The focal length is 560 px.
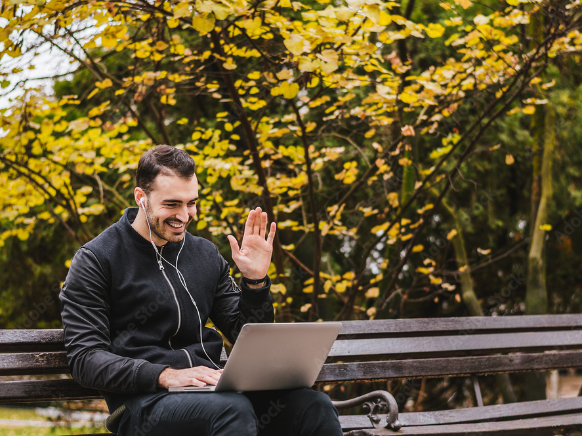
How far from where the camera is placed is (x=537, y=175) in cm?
572

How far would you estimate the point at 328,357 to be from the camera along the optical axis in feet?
10.1

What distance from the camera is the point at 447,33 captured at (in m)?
5.74

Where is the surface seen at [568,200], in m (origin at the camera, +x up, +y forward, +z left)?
(0.19, 6.00, -2.97)

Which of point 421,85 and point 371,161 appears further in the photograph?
point 371,161

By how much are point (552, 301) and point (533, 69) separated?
3.35 metres

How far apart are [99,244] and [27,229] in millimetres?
2859

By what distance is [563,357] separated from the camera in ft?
12.1

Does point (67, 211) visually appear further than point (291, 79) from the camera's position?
Yes

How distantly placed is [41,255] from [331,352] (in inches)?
195

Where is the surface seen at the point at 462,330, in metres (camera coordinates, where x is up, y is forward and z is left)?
(-0.70, 3.49, -1.06)

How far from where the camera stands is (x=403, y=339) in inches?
129

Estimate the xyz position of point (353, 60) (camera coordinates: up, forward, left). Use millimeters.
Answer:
(931, 3334, -369)

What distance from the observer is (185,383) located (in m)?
2.03

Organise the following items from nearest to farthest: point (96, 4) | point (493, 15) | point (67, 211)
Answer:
point (96, 4) → point (493, 15) → point (67, 211)

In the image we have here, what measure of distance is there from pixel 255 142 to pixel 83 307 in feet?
6.25

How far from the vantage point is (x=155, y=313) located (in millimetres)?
2246

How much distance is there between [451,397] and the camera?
280 inches

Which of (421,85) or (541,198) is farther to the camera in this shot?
(541,198)

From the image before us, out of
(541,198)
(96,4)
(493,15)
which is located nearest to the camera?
(96,4)

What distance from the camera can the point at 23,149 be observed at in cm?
418

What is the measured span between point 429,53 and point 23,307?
547 centimetres

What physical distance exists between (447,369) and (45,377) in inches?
209
